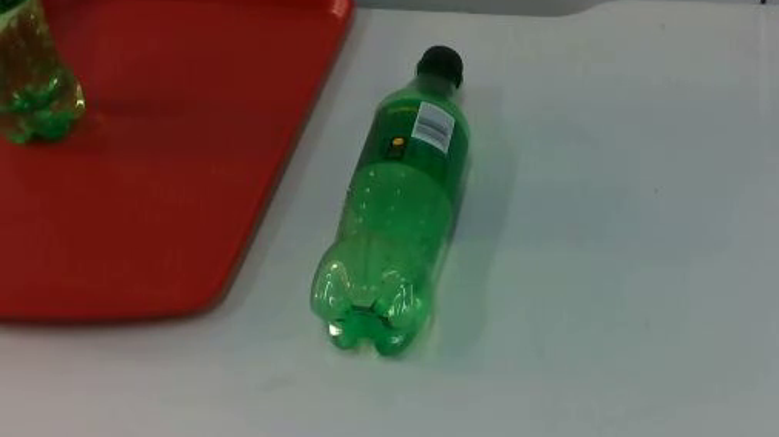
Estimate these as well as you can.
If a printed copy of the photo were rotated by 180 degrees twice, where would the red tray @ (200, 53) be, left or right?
left
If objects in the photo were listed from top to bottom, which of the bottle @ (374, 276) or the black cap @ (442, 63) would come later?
the bottle
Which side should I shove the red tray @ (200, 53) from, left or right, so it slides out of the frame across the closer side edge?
right
